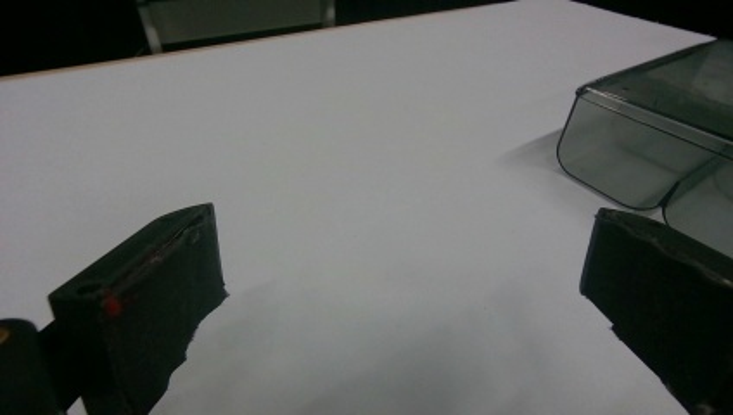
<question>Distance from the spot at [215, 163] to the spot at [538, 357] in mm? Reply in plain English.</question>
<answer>The distance is about 191 mm.</answer>
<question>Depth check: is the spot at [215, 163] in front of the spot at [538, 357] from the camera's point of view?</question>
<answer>No.</answer>
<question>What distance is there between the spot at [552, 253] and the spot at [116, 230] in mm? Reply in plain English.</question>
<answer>Approximately 205 mm.</answer>
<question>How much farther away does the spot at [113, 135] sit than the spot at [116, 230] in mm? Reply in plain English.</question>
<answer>Something like 64 mm.</answer>
